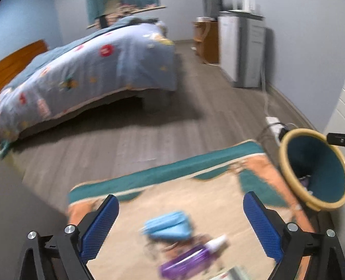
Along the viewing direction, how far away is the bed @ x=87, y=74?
760 mm
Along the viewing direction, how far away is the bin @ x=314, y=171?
374 mm
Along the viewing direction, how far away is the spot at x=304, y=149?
371 mm
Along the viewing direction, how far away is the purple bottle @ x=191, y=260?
196 mm
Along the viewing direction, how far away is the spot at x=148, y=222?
255 mm
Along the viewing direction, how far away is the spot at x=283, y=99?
863 mm
